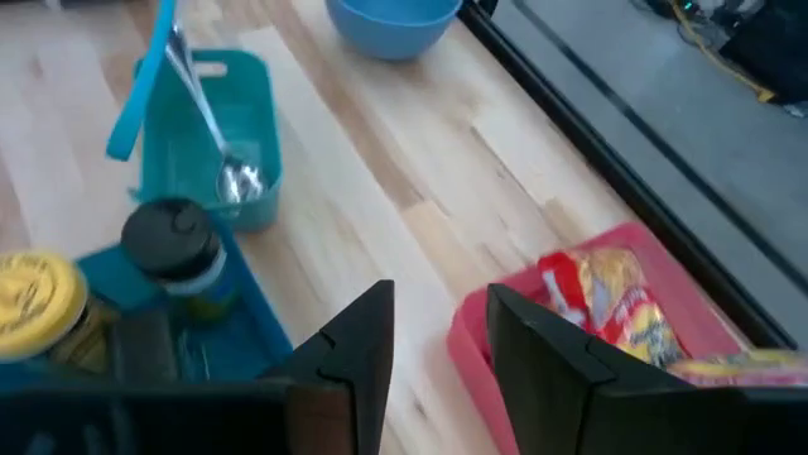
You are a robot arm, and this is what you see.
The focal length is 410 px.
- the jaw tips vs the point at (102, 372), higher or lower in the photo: Higher
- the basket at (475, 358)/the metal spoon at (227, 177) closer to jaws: The basket
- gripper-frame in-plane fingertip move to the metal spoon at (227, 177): 154 mm left; 22 mm down
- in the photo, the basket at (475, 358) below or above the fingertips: Below
